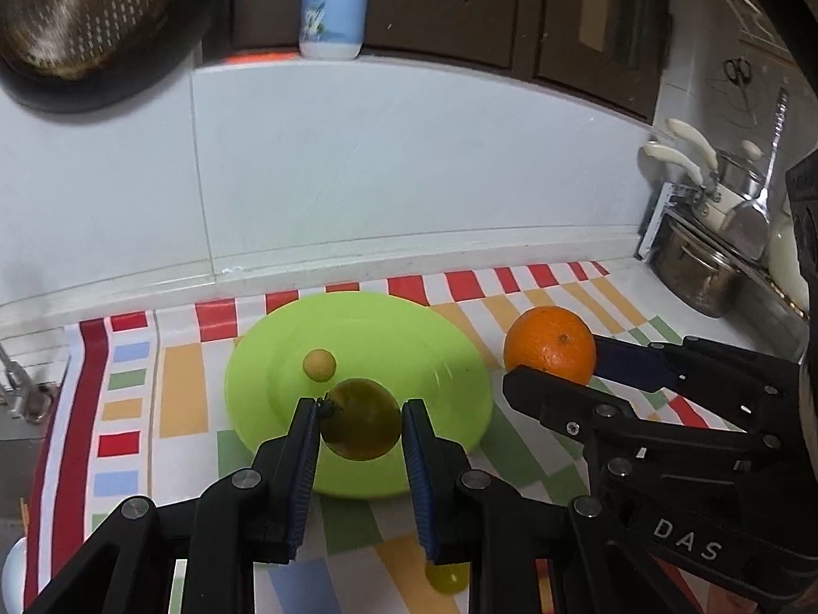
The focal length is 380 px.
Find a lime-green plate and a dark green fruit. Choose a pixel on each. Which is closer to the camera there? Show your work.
Lime-green plate: at (393, 342), depth ≈ 35.0 cm
Dark green fruit: at (362, 416), depth ≈ 11.1 cm
Comparison: 11.1 < 35.0
Closer: dark green fruit
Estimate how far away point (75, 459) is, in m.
0.23
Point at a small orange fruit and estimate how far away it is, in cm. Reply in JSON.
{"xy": [562, 356], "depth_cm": 13.7}
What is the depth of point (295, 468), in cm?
8.6
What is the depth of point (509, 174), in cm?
40.2
